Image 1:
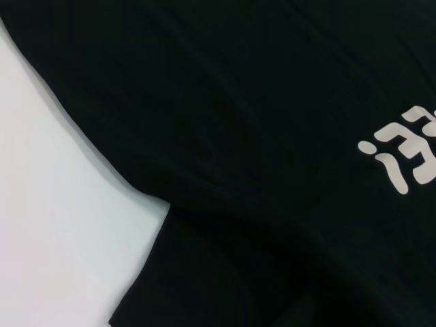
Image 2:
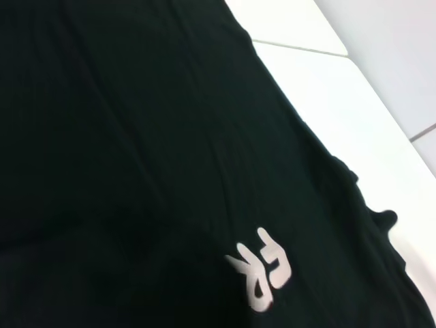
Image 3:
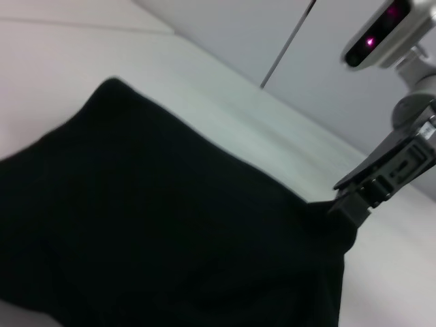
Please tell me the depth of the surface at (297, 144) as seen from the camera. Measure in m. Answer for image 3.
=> The camera is 0.62 metres from the surface at (297, 144).
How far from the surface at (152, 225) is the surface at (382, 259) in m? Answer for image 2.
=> Approximately 0.29 metres.
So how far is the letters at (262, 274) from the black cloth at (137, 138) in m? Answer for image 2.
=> It's about 0.14 metres.
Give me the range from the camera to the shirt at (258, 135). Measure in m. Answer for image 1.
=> About 0.29 metres.
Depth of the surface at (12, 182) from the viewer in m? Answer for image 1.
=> The depth is 0.23 metres.
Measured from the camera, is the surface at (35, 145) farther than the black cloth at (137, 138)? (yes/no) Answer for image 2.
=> No
